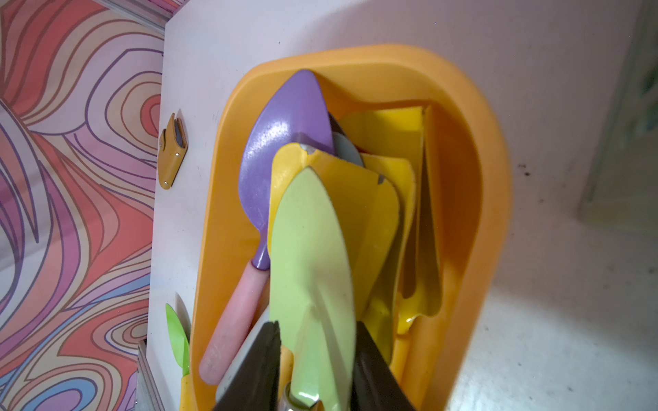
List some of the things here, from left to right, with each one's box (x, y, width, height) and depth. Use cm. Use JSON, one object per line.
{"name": "green trowel", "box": [166, 304, 31, 107], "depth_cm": 37.5}
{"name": "purple trowel", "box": [199, 70, 135, 315], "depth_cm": 11.5}

